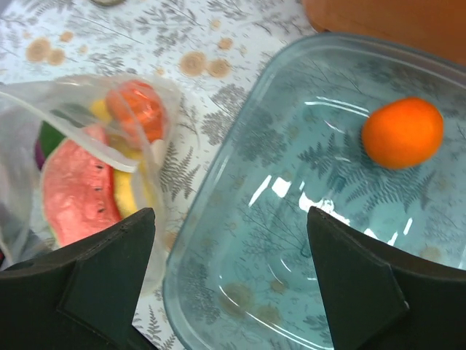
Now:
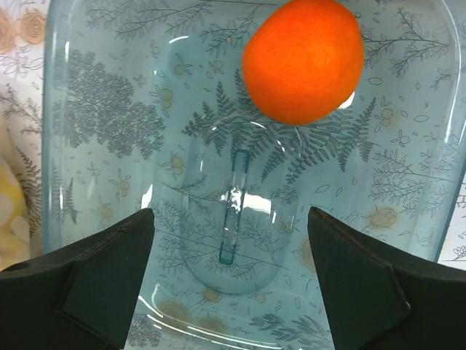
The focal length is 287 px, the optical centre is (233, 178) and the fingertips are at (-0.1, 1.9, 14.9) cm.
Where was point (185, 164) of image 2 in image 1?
[292, 178]
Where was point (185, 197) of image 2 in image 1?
[283, 201]
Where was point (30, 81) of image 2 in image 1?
[200, 96]
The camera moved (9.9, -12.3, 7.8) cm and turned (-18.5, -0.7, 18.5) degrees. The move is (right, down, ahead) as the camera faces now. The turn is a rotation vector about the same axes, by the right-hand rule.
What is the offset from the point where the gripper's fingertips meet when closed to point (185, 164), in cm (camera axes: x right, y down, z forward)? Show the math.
In image 1: (292, 178)
Lens distortion: small
With the camera's turn undone = (292, 178) rotated by (18.5, 0.7, -18.5) degrees = (281, 62)
Shift in y = 62 - 164 = -102 px
Pixels from centre = 62 - 178 = -116 px
Depth = (focal length × move down - pixels from centre × move ahead) / shift = (287 × (-12.3) - (-116) × 7.8) / (-102) = (-3530.1 - (-904.8)) / (-102) = -2625.3 / (-102) = 25.7 cm
Right of the camera = (x - centre x) × depth / focal length = (185 - 233) × 25.7 / 287 = -4.3 cm
Down from the camera = (y - centre y) × depth / focal length = (164 - 178) × 25.7 / 287 = -1.3 cm
From the fingertips = (right, down, depth) - fingertips = (-4.3, -1.3, 25.7) - (-0.1, 1.9, 14.9) = (-4.2, -3.2, 10.8) cm
Would the fingertips close on that exact spot? no
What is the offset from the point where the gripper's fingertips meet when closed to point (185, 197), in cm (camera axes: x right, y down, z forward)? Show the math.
In image 1: (283, 201)
Lens distortion: small
With the camera's turn undone = (283, 201) rotated by (18.5, 0.7, -18.5) degrees = (278, 90)
Shift in y = 90 - 197 = -107 px
Pixels from centre = 90 - 178 = -88 px
Depth = (focal length × move down - pixels from centre × move ahead) / shift = (287 × (-12.3) - (-88) × 7.8) / (-107) = (-3530.1 - (-686.4)) / (-107) = -2843.7 / (-107) = 26.6 cm
Right of the camera = (x - centre x) × depth / focal length = (185 - 233) × 26.6 / 287 = -4.4 cm
Down from the camera = (y - centre y) × depth / focal length = (197 - 178) × 26.6 / 287 = 1.8 cm
From the fingertips = (right, down, depth) - fingertips = (-4.4, 1.8, 26.6) - (-0.1, 1.9, 14.9) = (-4.3, -0.1, 11.7) cm
Would the fingertips close on that exact spot? no
